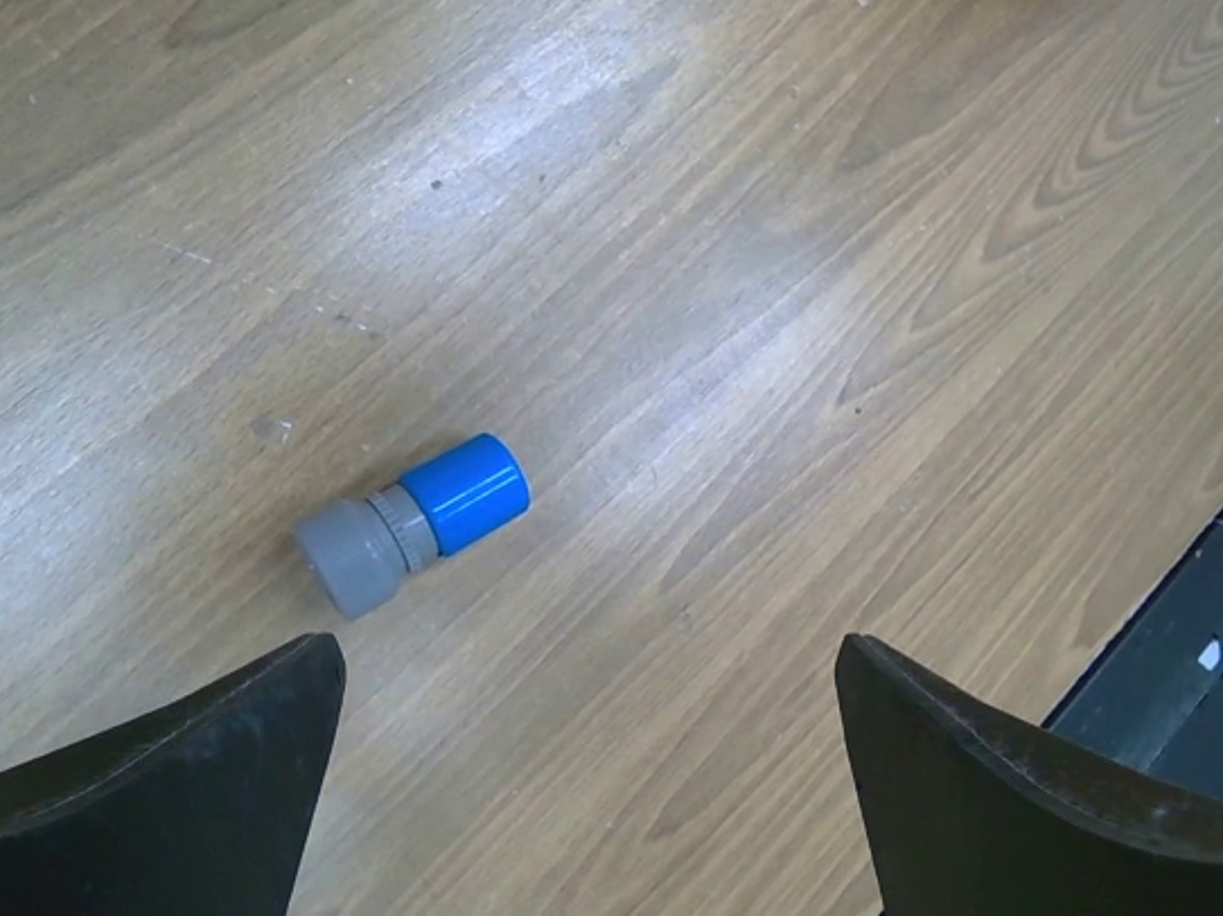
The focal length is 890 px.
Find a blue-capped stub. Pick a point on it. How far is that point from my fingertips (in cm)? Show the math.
Where the fingertips would meet: at (586, 655), depth ≈ 14.9 cm
Blue-capped stub: at (470, 488), depth ≈ 25.3 cm
Forward = object depth − fingertip depth = 25.3 − 14.9 = 10.4 cm
Right of the fingertips ≈ -3.8 cm
Down from the fingertips ≈ -3.4 cm
Straight-line distance = √(forward² + right² + down²) = √(10.4² + (-3.8)² + (-3.4)²) = 11.6 cm
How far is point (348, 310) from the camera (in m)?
0.260
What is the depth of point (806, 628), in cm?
33.9
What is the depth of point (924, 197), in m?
0.338
